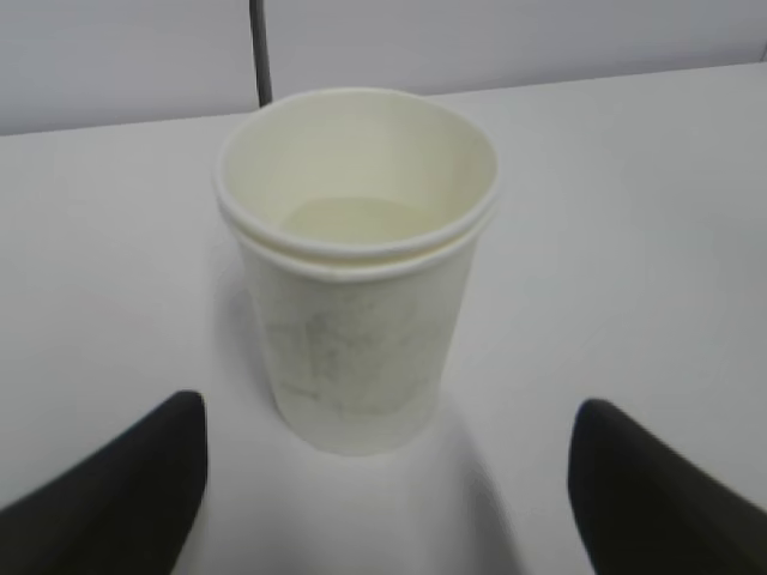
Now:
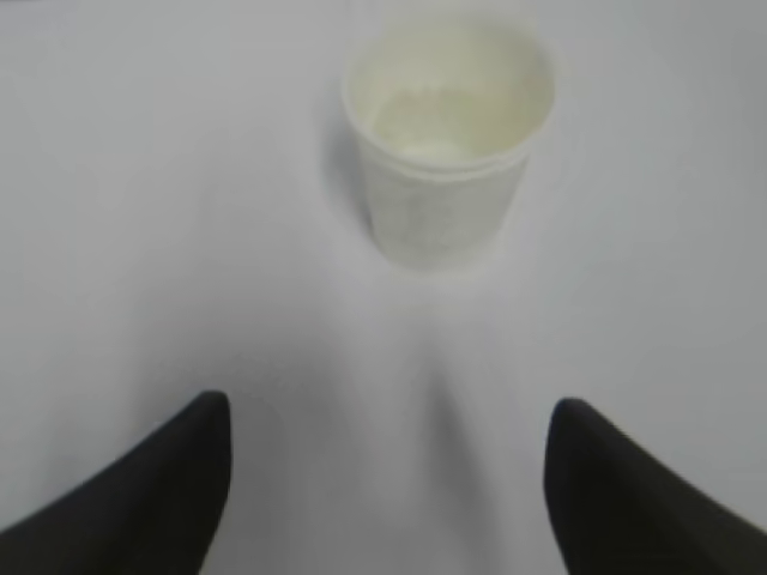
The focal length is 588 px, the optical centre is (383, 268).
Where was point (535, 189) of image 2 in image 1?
[492, 288]
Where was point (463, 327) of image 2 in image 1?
[414, 460]
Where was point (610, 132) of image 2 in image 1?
[568, 230]
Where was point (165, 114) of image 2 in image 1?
[36, 218]
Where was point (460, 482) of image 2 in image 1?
out of view
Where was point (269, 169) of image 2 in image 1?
[158, 273]
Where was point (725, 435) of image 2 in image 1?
out of view
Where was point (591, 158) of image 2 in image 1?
[552, 256]
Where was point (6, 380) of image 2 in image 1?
out of view
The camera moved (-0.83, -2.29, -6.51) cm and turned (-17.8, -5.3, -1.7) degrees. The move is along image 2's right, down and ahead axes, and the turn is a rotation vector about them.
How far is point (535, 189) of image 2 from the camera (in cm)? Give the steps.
In image 1: (492, 288)
Lens distortion: small
Corrected for the turn = (492, 288) rotated by (17.8, 5.3, 1.7) degrees = (557, 104)
Shift in y = 104 - 189 = -85 px
Pixels from centre = 104 - 268 = -164 px
Depth = (focal length · move down - pixels from centre · move ahead) / shift = (588 · (-2.29) - (-164) · (-6.51)) / (-85) = (-1346.52 - 1067.64) / (-85) = -2414.16 / (-85) = 28.4 cm
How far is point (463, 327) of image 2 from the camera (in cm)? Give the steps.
In image 1: (414, 460)
Lens distortion: small
Corrected for the turn = (414, 460) rotated by (17.8, 5.3, 1.7) degrees = (464, 273)
Shift in y = 273 - 327 = -54 px
Pixels from centre = 273 - 268 = 5 px
Depth = (focal length · move down - pixels from centre · move ahead) / shift = (588 · (-2.29) - 5 · (-6.51)) / (-54) = (-1346.52 - (-32.55)) / (-54) = -1313.97 / (-54) = 24.3 cm
